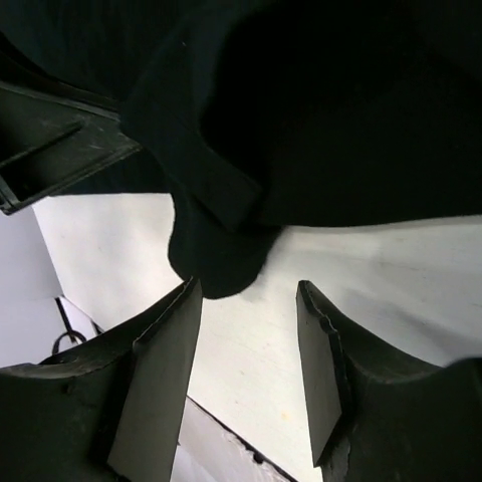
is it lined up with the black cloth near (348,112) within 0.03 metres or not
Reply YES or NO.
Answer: NO.
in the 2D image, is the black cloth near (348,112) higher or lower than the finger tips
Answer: Higher.
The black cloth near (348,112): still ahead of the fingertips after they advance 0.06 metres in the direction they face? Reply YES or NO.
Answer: NO.
